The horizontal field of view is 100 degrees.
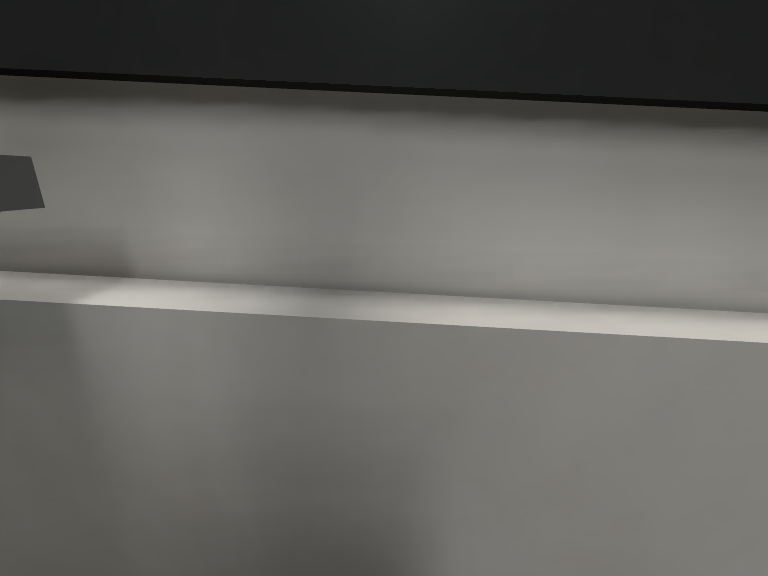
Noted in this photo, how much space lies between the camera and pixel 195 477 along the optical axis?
0.904ft

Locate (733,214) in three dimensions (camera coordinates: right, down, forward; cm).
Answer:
(27.0, -5.7, 25.2)

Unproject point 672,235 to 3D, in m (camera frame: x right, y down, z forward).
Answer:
(0.228, -0.042, 0.259)

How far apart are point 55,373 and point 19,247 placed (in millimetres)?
121

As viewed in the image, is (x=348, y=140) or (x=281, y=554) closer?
(x=348, y=140)

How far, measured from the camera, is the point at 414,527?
11.29 inches

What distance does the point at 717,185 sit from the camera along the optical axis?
24.6 centimetres

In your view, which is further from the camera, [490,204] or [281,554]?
[281,554]

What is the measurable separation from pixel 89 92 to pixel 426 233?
0.884 ft

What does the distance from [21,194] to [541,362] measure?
34.5cm

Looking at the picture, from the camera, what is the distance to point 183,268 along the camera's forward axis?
0.280 metres

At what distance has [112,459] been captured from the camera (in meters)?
0.272

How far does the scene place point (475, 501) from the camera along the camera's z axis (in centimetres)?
27.5

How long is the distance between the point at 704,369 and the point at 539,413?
0.378ft

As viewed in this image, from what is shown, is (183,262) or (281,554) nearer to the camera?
(183,262)

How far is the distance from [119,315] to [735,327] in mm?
448

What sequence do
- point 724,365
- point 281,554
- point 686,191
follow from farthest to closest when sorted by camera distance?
point 281,554
point 686,191
point 724,365

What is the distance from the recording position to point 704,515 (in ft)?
0.893

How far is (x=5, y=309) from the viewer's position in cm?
23.0

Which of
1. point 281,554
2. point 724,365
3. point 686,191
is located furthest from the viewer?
point 281,554

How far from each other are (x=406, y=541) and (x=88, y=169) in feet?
1.341

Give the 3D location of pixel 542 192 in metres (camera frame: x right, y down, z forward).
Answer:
(0.122, -0.073, 0.251)

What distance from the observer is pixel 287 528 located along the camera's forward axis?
0.957 feet
